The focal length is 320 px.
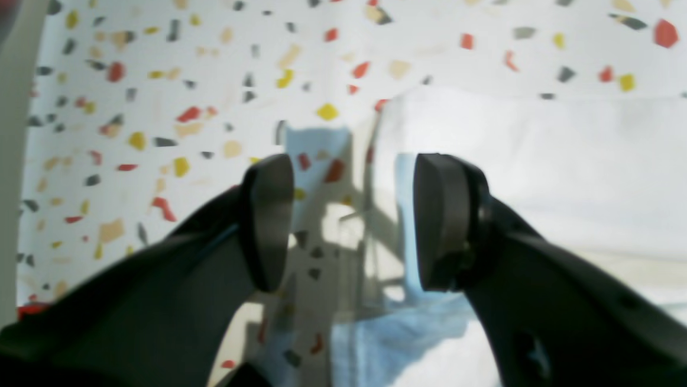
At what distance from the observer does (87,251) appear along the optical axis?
224 mm

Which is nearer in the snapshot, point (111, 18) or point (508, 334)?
point (508, 334)

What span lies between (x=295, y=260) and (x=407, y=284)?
6.2cm

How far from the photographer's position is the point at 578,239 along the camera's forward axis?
0.142m

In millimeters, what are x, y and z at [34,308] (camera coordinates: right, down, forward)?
(-215, 80, 231)

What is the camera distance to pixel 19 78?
10.31 inches

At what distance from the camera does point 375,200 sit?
0.168 metres

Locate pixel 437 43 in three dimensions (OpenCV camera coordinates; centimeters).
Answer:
(5.0, -7.9, 16.9)

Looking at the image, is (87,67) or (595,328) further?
(87,67)

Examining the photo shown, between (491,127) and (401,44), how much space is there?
0.218 ft

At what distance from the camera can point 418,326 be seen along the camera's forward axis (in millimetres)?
154

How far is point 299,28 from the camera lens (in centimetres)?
19.3

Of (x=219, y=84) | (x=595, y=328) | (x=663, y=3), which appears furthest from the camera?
(x=219, y=84)

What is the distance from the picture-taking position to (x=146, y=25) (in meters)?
0.227

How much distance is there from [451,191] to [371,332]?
0.349 feet

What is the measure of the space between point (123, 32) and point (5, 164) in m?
0.142

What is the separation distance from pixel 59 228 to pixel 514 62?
308mm

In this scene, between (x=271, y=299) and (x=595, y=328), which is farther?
(x=271, y=299)

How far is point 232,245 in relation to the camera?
0.270 ft

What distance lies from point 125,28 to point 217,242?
235 millimetres

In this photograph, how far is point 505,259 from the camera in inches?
2.89

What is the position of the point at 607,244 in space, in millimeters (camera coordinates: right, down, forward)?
(120, 23, 138)

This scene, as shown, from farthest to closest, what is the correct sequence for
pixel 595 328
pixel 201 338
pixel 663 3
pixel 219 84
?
pixel 219 84 → pixel 663 3 → pixel 201 338 → pixel 595 328
